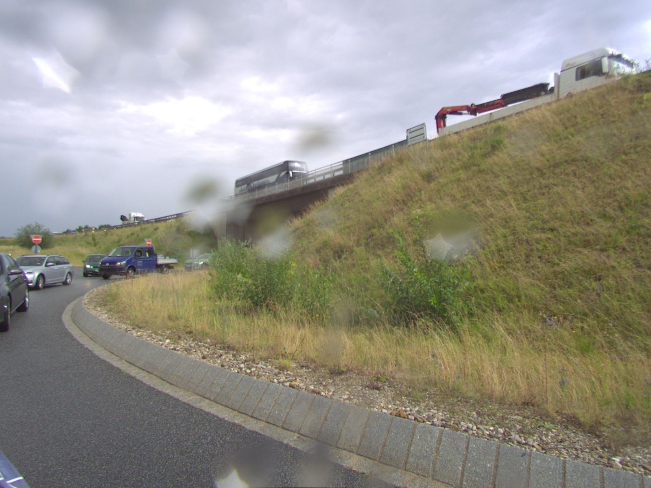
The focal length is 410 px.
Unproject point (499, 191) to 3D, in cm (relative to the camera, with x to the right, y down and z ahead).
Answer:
(457, -135, 1097)

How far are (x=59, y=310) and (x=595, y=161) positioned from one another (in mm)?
13770

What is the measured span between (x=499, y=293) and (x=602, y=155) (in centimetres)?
534

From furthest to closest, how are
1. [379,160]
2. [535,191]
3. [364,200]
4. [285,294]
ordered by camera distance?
[379,160] → [364,200] → [535,191] → [285,294]

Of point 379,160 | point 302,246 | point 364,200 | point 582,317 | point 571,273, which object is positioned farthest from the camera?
point 379,160

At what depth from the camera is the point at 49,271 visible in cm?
1673

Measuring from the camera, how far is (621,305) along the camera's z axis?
5.82 meters

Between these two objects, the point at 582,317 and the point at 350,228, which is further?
the point at 350,228

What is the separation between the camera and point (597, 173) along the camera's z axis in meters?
9.57

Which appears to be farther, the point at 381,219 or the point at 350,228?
the point at 350,228

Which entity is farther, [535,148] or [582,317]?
[535,148]

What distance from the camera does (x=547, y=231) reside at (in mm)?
8225

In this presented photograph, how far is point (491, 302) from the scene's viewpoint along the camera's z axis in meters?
7.10

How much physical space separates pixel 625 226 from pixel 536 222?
5.20 feet

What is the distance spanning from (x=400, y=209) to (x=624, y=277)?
753 centimetres

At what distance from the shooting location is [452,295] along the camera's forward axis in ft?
22.3

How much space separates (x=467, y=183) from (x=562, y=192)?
3344 mm

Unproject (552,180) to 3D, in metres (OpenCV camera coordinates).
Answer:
(5.39, -1.48, 9.96)

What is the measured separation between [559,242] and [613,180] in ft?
7.69

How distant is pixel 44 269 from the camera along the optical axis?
53.7ft

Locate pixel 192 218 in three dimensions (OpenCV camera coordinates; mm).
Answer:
(-17467, -3266, 52394)

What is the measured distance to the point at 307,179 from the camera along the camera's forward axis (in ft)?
107

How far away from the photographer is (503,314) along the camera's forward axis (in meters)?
6.61
